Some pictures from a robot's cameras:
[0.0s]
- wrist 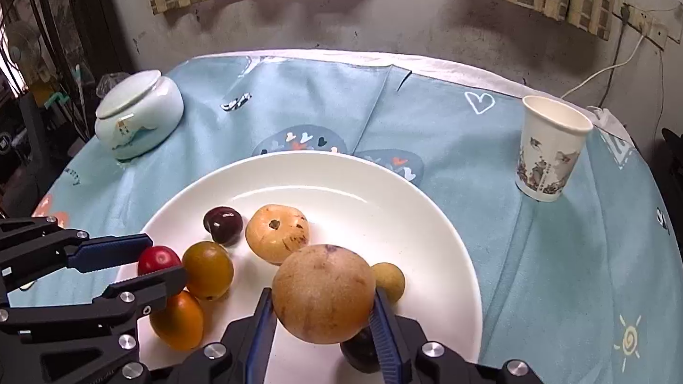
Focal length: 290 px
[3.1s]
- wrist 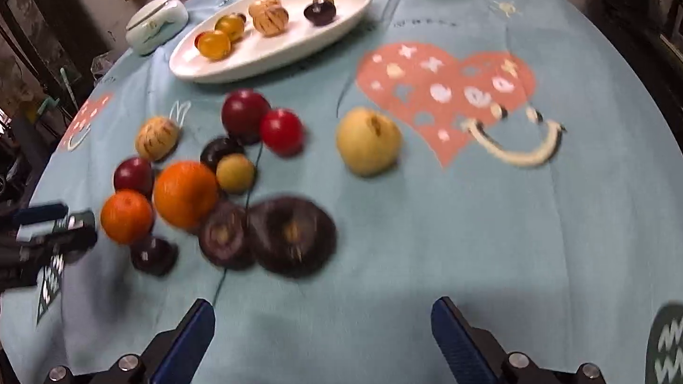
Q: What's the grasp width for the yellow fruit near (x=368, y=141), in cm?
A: 3.7cm
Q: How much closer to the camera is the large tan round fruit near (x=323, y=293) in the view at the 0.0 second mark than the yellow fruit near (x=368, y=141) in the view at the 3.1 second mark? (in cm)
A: 5.4cm
